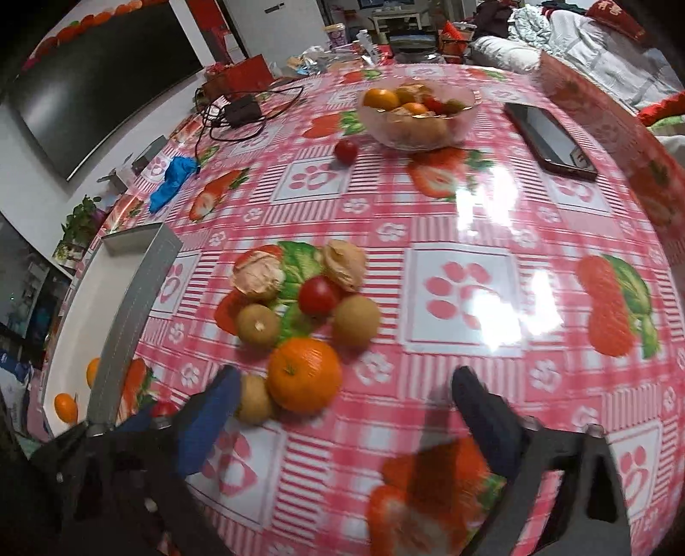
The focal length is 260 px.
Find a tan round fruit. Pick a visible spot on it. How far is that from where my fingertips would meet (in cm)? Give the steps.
Where the fingertips would meet: at (347, 365), depth ≈ 12.9 cm
Tan round fruit: at (358, 315), depth ≈ 12.6 cm
Forward = object depth − fingertip depth = 12.6 − 12.9 = -0.3 cm
Right of the fingertips ≈ 0.5 cm
Down from the fingertips ≈ -2.5 cm
Distance = √(forward² + right² + down²) = √((-0.3)² + 0.5² + (-2.5)²) = 2.6 cm
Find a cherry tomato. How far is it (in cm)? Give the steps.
Location: (320, 296)
Opposite edges: (306, 314), (329, 280)
Apparent size = √((329 − 306)² + (314 − 280)²) = 41 px
True size ≈ 2.3 cm
Depth = focal length × true size ÷ apparent size = 260 × 2.3 ÷ 41 = 14.6 cm
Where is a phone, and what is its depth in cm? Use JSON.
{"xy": [536, 128], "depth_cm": 19.4}
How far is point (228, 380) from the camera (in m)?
0.103
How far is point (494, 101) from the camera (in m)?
0.257
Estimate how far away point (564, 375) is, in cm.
10.1
